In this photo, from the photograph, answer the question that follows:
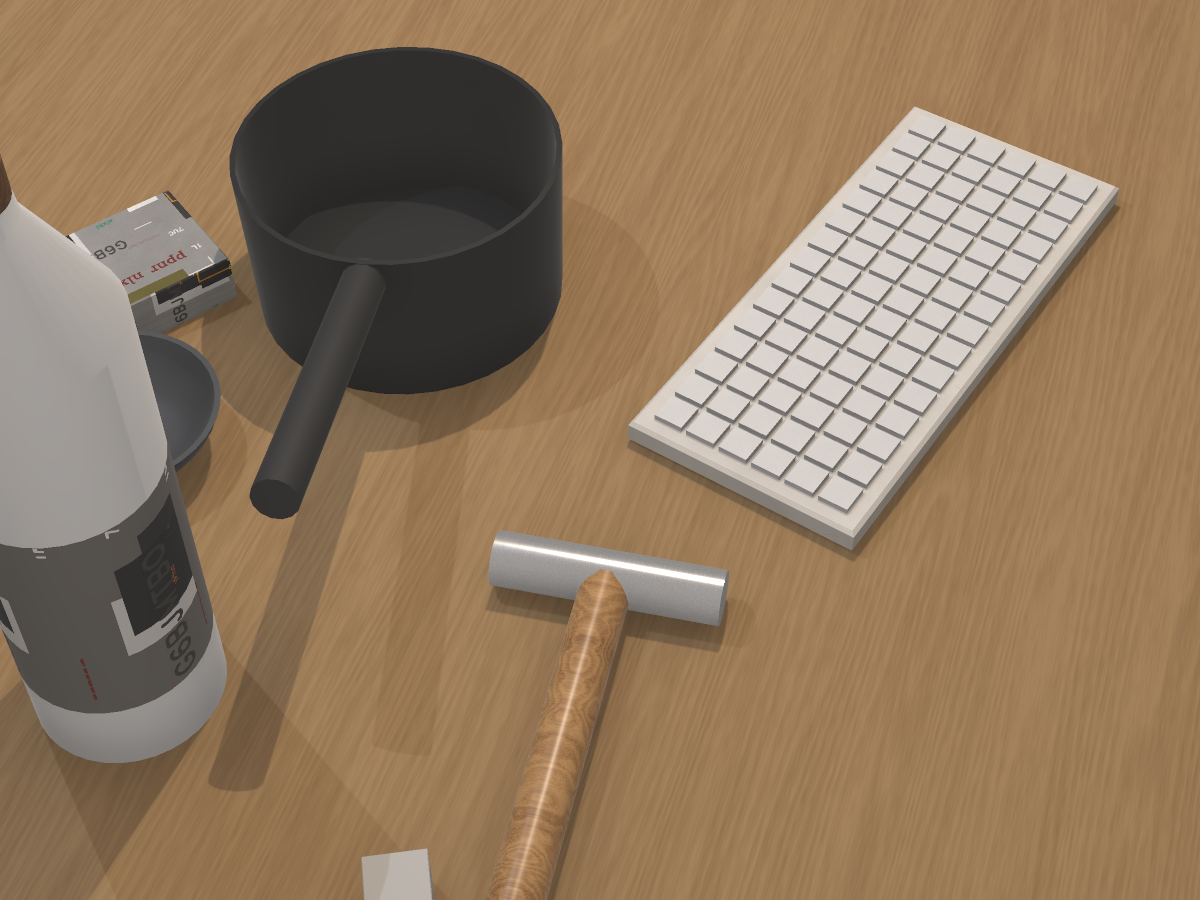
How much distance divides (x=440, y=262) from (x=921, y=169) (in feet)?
1.01

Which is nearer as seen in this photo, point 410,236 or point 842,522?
point 842,522

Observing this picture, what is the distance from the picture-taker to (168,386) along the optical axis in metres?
1.01

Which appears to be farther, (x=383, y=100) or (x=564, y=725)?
(x=383, y=100)

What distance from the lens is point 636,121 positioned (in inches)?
45.79

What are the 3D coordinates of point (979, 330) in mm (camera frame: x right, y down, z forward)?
(198, -62, 1023)

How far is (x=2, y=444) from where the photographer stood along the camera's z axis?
71.3cm

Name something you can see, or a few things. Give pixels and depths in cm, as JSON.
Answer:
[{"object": "pot", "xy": [390, 196], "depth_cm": 111.6}, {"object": "keyboard", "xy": [874, 325], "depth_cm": 102.6}]

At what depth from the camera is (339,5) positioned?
4.071 feet

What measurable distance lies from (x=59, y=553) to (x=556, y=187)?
346 millimetres

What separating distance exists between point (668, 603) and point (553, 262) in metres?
0.21

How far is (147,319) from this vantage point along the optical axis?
3.407 feet

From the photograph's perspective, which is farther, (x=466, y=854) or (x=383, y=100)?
(x=383, y=100)

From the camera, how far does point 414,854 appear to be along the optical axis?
813mm

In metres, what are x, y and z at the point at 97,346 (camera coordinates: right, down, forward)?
(-0.182, -0.038, 0.712)

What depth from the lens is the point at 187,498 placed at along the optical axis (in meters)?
0.98

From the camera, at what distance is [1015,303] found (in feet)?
3.41

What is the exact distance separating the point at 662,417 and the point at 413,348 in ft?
0.43
